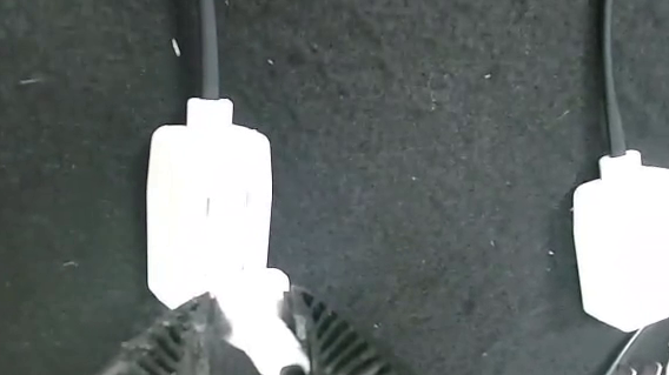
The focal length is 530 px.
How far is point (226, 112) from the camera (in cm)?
14.3
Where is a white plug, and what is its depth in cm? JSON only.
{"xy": [210, 165], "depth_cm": 13.9}
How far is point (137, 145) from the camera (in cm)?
14.6
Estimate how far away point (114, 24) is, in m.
0.136
